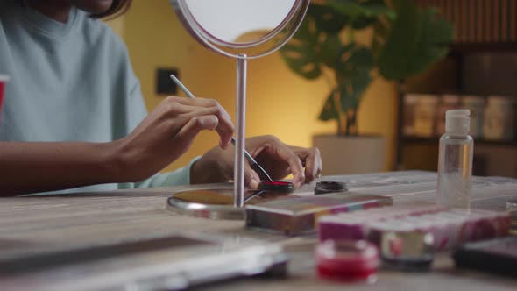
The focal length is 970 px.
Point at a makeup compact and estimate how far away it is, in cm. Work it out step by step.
Location: (307, 211)
Endpoints: (247, 220), (389, 197)
Span in pixels = sqrt((389 - 247)^2 + (220 - 197)^2) = 144 px
Real span: about 13.5 cm
Depth = focal length * real span / span in pixels = 970 * 13.5 / 144 = 90.9 cm
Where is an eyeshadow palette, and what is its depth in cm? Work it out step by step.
Location: (420, 223)
Endpoints: (318, 224), (509, 224)
Span in pixels = 509 - 318 = 191 px
Real span: about 16.7 cm
Depth = focal length * real span / span in pixels = 970 * 16.7 / 191 = 84.8 cm
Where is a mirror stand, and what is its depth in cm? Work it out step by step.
Location: (240, 131)
Endpoints: (238, 206), (242, 53)
Span in pixels = sqrt((242 - 238)^2 + (206 - 53)^2) = 153 px
Real span: about 15.4 cm
Depth = focal length * real span / span in pixels = 970 * 15.4 / 153 = 97.6 cm
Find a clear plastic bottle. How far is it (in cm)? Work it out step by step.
Location: (456, 160)
Endpoints: (453, 207), (457, 110)
Span in pixels = sqrt((457 - 453)^2 + (207 - 110)^2) = 97 px
Real span: about 10.6 cm
Depth = focal length * real span / span in pixels = 970 * 10.6 / 97 = 106.0 cm
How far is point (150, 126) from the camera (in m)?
1.114
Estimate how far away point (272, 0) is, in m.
1.027
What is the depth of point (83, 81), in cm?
151.2
